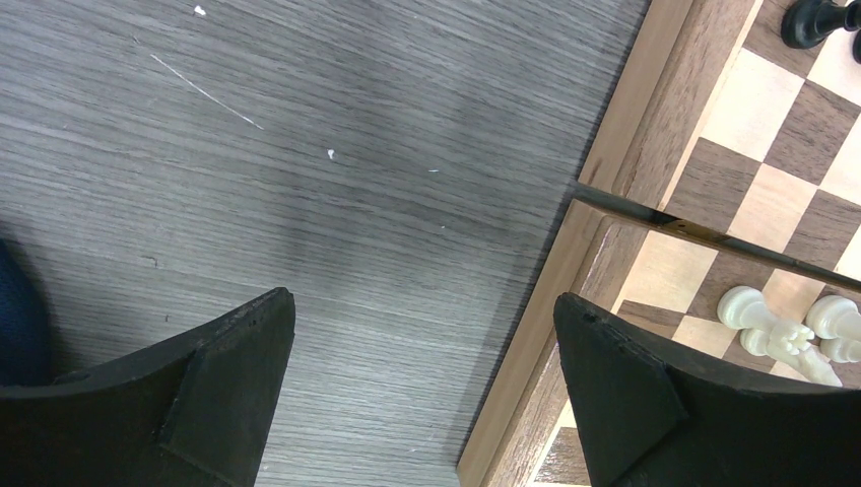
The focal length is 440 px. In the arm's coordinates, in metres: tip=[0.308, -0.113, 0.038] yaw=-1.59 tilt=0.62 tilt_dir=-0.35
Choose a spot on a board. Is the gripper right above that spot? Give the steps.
Board: pixel (767, 178)
Where the gripper would land: (410, 275)
Gap right in the picture ~ 0.127 m
Gap up in the picture ~ 0.038 m
Picture right, in the arm's axes = (cos(yaw), sin(yaw)) = (cos(-1.59), sin(-1.59)) = (-0.019, -1.000)
Picture up, in the arm's axes = (-sin(yaw), cos(yaw)) = (1.000, -0.019)
Move = gap right * picture right + gap up * picture up = 0.127 * (-0.019, -1.000) + 0.038 * (1.000, -0.019) = (0.036, -0.128) m
Target = tip + move = (0.308, -0.113) + (0.036, -0.128) = (0.344, -0.241) m
Length of the move = sqrt(0.036**2 + (-0.128)**2) = 0.133 m
Lined up (within 0.02 m)? 0.133 >= 0.02, so no
